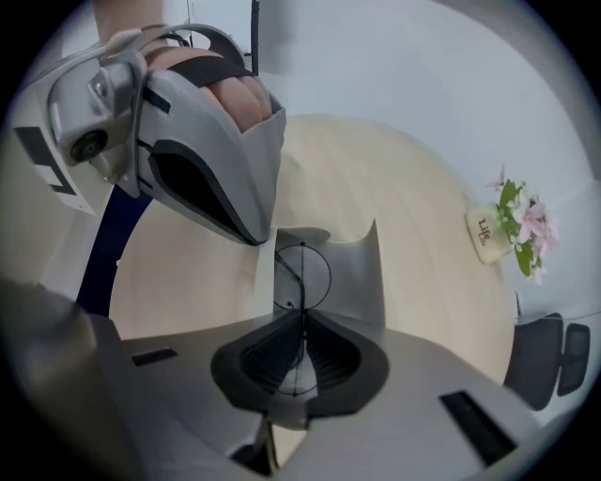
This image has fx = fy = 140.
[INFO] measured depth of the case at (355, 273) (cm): 12.8
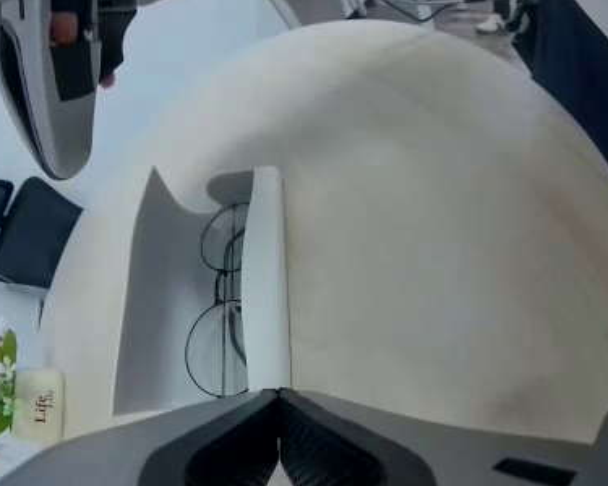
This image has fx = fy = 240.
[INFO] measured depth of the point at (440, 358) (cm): 9.2
